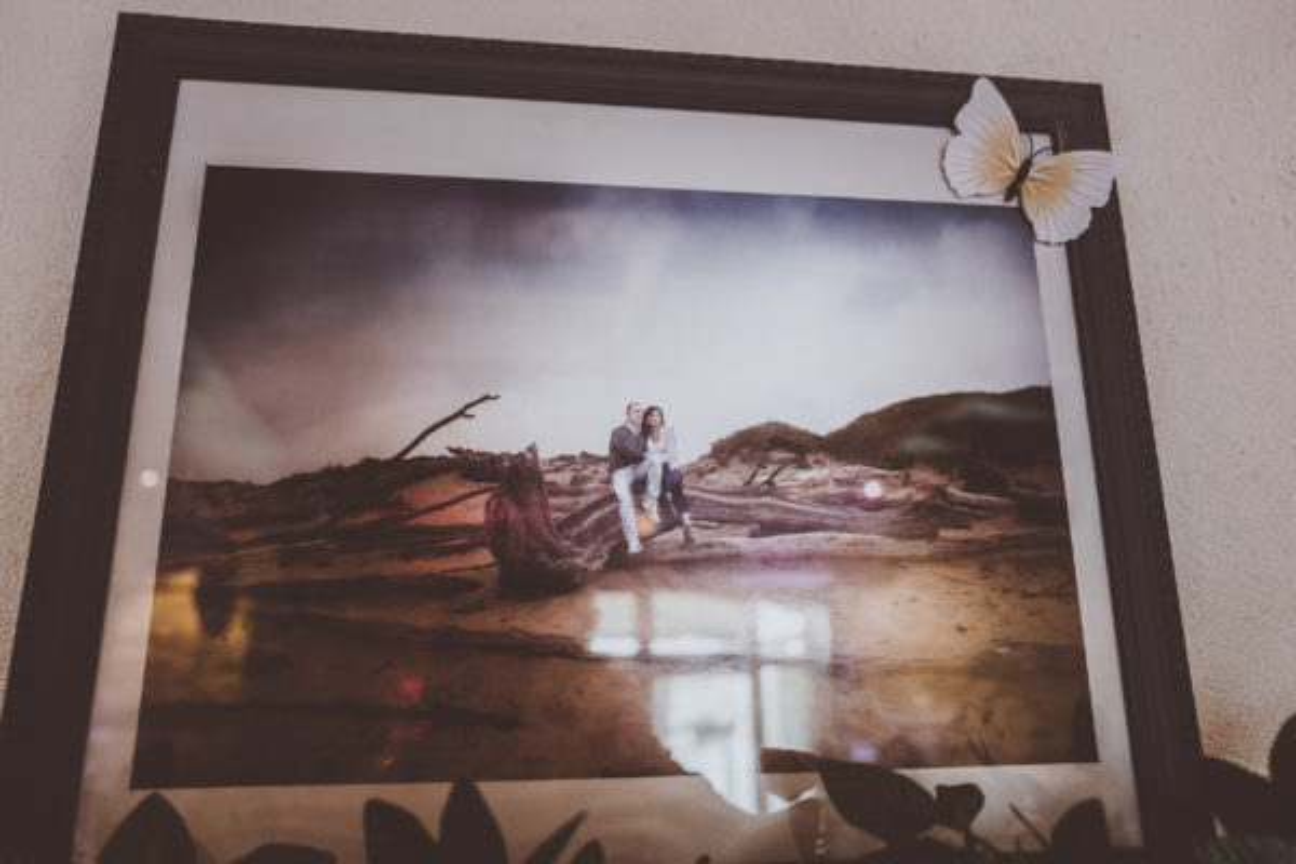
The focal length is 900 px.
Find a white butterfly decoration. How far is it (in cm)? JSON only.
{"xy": [1024, 169], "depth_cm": 52.1}
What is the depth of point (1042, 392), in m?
0.496
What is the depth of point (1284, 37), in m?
0.554
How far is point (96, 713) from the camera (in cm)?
41.7
